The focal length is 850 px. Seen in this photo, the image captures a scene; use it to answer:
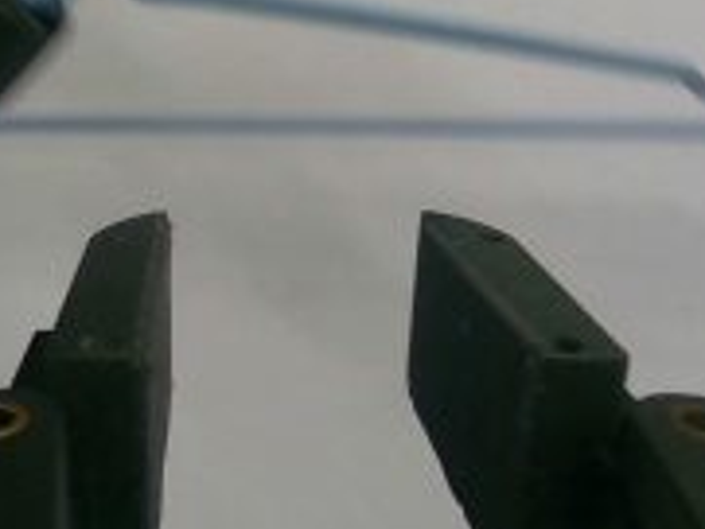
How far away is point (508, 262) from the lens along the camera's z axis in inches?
3.73

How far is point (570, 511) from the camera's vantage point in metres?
0.081

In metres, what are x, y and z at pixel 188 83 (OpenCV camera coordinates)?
(-0.060, -0.067, 0.306)

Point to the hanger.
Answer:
(368,122)

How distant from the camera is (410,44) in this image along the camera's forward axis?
334 mm

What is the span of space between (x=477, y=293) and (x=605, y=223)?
0.214 meters

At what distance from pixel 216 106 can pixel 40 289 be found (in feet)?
0.314

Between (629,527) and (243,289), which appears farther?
(243,289)

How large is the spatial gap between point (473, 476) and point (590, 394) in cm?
1.8

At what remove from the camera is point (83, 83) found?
299 mm

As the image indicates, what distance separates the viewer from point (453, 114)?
31.4 cm

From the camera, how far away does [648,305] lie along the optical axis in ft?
0.898

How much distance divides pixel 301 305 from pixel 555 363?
18.2 cm

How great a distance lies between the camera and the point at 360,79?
318 millimetres

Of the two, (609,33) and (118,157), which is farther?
(609,33)

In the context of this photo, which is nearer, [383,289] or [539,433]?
[539,433]

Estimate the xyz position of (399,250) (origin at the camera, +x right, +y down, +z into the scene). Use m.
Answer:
(0.014, -0.004, 0.273)

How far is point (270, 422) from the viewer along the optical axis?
232mm
